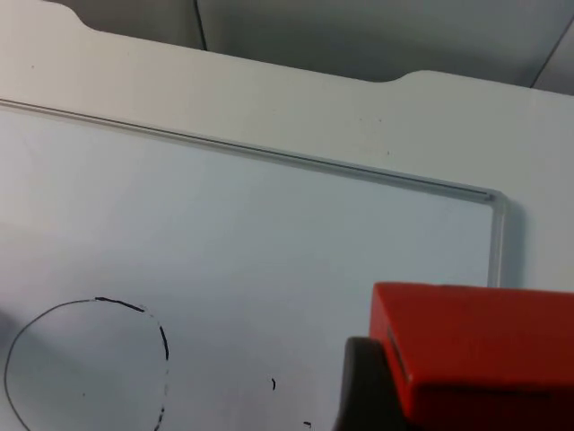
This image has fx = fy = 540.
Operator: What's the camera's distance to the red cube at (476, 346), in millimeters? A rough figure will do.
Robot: 94
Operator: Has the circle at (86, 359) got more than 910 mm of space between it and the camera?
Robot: No.
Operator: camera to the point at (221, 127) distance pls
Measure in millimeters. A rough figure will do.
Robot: 565
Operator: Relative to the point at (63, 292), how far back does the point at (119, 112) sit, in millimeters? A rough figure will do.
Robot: 89
